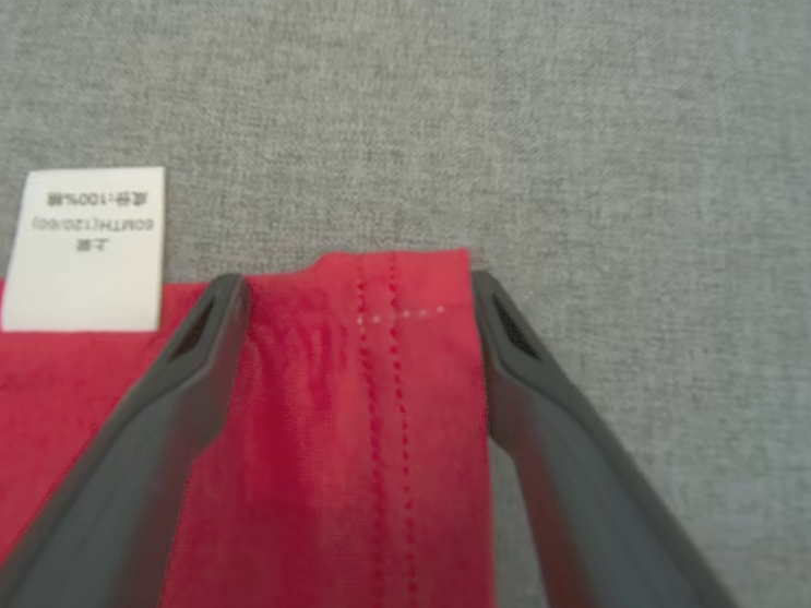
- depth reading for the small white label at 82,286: 0.09 meters
